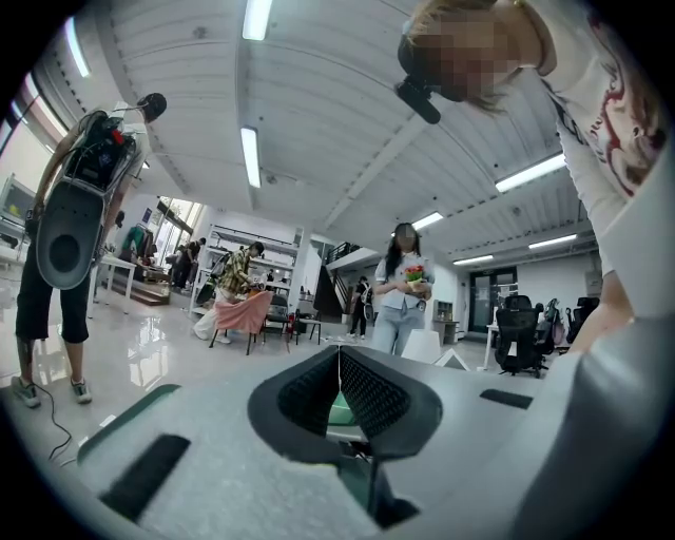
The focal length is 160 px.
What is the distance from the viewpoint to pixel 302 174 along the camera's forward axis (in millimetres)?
2638

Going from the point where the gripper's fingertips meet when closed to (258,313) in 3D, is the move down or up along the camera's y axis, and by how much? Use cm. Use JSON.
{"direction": "down", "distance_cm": 57.0}

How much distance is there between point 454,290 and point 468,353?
248.5 centimetres

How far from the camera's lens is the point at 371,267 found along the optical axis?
219.55 inches

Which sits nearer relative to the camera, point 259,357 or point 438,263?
point 259,357

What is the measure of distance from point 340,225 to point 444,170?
9.515ft

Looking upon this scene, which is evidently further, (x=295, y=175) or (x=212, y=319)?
(x=295, y=175)

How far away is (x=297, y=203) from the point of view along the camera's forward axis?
11.688ft

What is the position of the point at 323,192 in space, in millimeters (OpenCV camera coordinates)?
(-297, -1560, 3075)

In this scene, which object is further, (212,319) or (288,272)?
(288,272)

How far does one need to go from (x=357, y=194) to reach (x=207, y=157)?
9.643ft

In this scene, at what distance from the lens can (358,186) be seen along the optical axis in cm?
260.5

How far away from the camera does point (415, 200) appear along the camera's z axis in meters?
2.818

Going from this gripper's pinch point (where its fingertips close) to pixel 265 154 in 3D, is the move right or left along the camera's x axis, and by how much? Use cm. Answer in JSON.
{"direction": "left", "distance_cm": 120.7}

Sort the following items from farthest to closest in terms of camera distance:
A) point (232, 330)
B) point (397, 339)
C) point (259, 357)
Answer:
point (232, 330)
point (259, 357)
point (397, 339)

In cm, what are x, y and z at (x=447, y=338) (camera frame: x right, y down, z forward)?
(340.1, 216.0, 412.8)

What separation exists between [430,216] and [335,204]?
199.2 cm

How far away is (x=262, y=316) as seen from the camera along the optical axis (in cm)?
207.2

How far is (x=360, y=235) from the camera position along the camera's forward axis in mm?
4790

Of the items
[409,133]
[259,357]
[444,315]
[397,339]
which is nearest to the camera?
[397,339]

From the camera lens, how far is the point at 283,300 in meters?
3.186

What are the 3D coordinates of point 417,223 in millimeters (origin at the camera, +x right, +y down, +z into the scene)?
(1505, -863, 2781)

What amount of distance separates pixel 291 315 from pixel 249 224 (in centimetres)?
468.0

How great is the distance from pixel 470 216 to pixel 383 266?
3.033 metres

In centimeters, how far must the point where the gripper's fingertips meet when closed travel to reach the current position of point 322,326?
428.3

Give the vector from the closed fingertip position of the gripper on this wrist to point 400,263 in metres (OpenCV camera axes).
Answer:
(0.501, -0.096, 1.137)

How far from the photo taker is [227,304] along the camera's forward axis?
180.2cm
